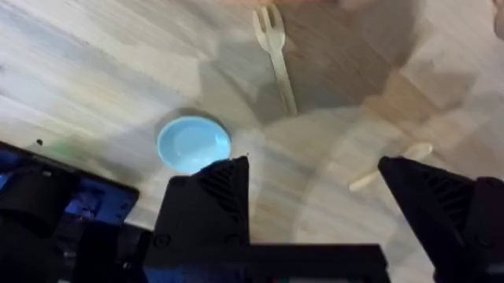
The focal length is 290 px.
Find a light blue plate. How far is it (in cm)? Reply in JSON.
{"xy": [193, 138], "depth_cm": 31.3}
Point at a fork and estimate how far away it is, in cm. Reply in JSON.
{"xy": [268, 23], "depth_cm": 24.8}
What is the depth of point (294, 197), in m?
0.40
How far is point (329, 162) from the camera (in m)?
0.36
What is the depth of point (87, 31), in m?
0.24
